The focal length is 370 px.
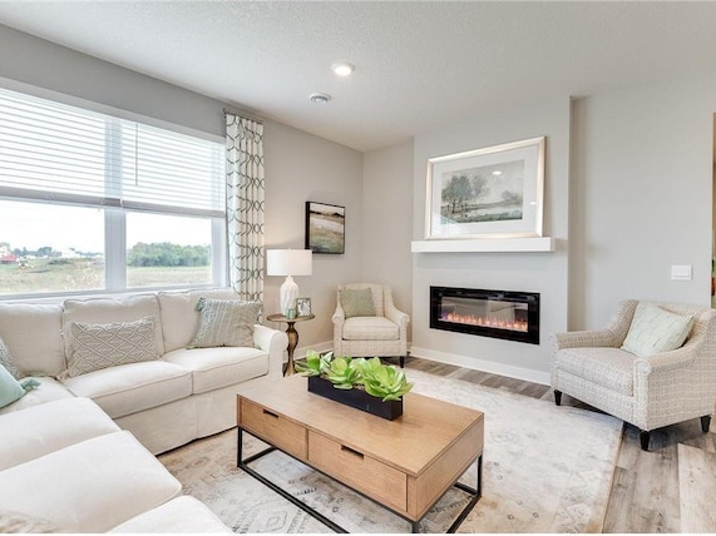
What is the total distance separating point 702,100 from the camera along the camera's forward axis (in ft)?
9.48

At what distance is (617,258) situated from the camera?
3.27 m

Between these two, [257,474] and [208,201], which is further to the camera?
[208,201]

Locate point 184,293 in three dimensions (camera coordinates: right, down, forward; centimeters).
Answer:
(-139, 21, 302)

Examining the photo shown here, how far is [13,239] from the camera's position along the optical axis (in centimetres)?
255

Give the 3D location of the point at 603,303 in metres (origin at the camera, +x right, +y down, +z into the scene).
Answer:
(2.26, 0.33, 3.35)

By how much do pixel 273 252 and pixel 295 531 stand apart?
2.42 metres

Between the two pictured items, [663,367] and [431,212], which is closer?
[663,367]

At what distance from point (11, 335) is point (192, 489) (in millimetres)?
1404

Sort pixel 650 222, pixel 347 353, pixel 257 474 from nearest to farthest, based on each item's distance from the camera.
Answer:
pixel 257 474 < pixel 650 222 < pixel 347 353

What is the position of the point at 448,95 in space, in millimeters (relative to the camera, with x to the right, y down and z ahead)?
(829, -1577, 3375)

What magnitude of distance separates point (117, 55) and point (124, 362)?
2224mm

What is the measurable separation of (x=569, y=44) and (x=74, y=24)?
3276mm

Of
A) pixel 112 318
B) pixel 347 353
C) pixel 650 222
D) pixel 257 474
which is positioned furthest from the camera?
pixel 347 353

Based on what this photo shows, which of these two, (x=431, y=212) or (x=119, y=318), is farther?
(x=431, y=212)

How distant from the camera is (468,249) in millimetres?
3851

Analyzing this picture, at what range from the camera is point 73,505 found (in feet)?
3.44

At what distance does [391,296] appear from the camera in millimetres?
4663

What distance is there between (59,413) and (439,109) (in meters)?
3.69

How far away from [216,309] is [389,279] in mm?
2487

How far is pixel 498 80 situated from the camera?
3076mm

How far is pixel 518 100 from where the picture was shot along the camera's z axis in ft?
11.3

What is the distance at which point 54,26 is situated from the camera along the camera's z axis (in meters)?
2.45
